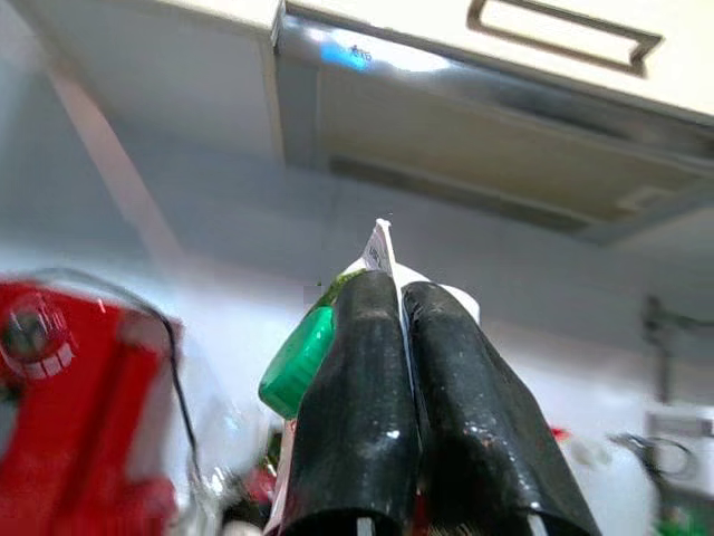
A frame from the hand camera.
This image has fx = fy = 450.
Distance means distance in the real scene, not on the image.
Let me check the distance from the spot at pixel (507, 374) to the spot at pixel (569, 235).
=> 81.4 centimetres
Estimate how far the spot at pixel (229, 98) lies from the spot at pixel (146, 209) in the physical scene.
=> 24.2 centimetres
Do you have the green cap in sight?
=> yes
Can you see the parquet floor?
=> no
